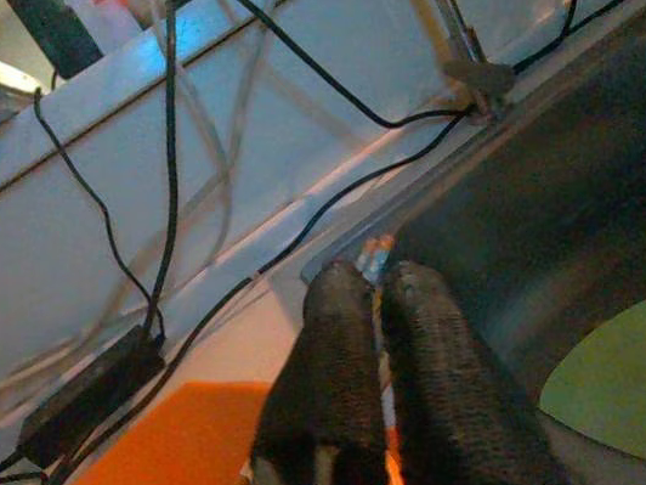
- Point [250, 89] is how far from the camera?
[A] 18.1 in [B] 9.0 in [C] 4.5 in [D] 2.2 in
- A
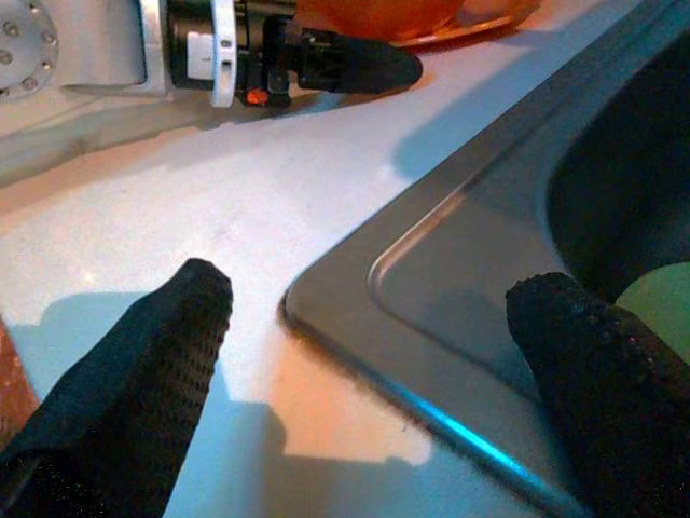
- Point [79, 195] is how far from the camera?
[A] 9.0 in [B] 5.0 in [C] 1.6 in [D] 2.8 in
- A
